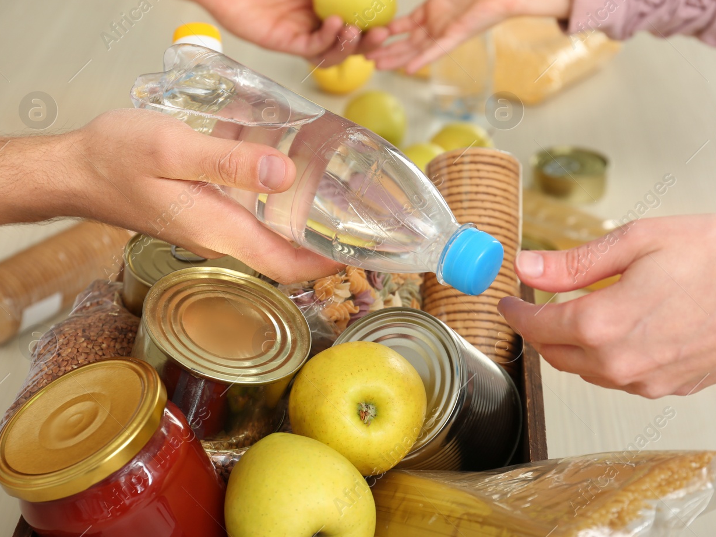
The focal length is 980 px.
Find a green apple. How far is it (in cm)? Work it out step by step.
Location: (360, 404)
Endpoints: (299, 373), (419, 434)
Apparent size = √((419 - 299)² + (434 - 373)²) = 135 px
Real size ≈ 6.9 cm
Depth = focal length × real size / apparent size = 980 × 6.9 / 135 = 50.1 cm
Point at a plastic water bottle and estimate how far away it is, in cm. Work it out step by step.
Location: (330, 172)
Endpoints: (165, 66), (490, 284)
Apparent size = √((490 - 165)² + (284 - 66)²) = 391 px
Real size ≈ 21.9 cm
Depth = focal length × real size / apparent size = 980 × 21.9 / 391 = 54.9 cm
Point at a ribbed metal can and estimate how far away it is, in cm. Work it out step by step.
Location: (451, 391)
Endpoints: (386, 309), (504, 466)
Apparent size = √((504 - 386)² + (466 - 309)²) = 196 px
Real size ≈ 10.9 cm
Depth = focal length × real size / apparent size = 980 × 10.9 / 196 = 54.5 cm
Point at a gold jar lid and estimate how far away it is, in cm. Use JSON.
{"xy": [78, 429], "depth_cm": 43.8}
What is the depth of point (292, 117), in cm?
57.3
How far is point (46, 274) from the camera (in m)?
0.689
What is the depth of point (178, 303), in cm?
50.8
